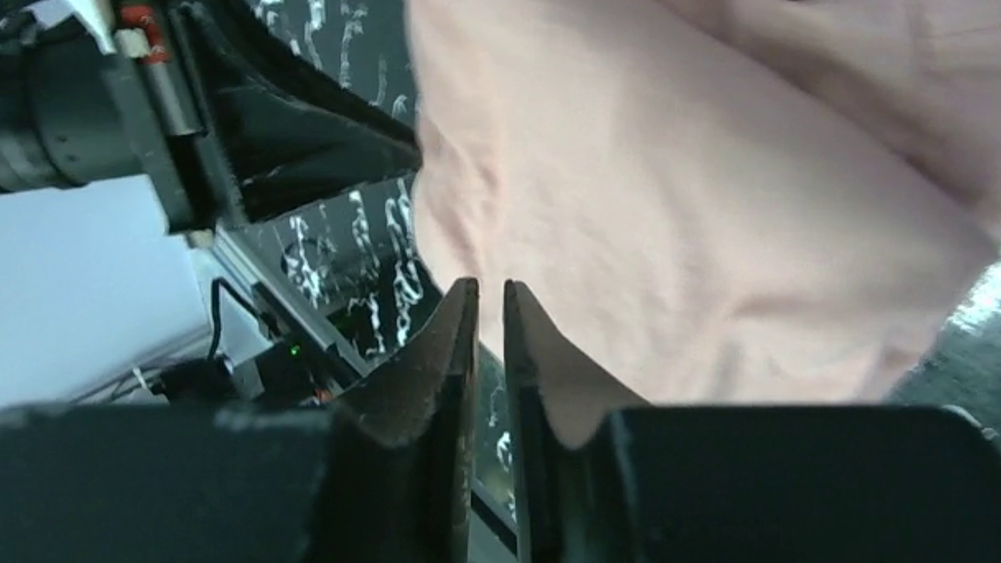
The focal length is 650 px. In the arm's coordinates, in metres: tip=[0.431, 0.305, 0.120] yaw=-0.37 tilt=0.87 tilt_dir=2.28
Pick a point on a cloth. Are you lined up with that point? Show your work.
Cloth: pixel (656, 134)
Spot straight below the gripper: (654, 194)
Offset right in the picture ≈ -0.002 m
Offset up in the picture ≈ 0.019 m
Picture right, in the arm's axes = (cos(yaw), sin(yaw)) = (cos(-0.37), sin(-0.37)) = (0.932, -0.362)
Picture up, in the arm's axes = (-sin(yaw), cos(yaw)) = (0.362, 0.932)
Move = offset right × picture right + offset up × picture up = -0.002 × (0.932, -0.362) + 0.019 × (0.362, 0.932) = (0.005, 0.018) m
Target = tip + move = (0.431, 0.305) + (0.005, 0.018) = (0.436, 0.323) m
Length of the move = √(0.005² + 0.018²) = 0.019 m
Lined up (within 0.02 m)? 0.019 < 0.02, so yes
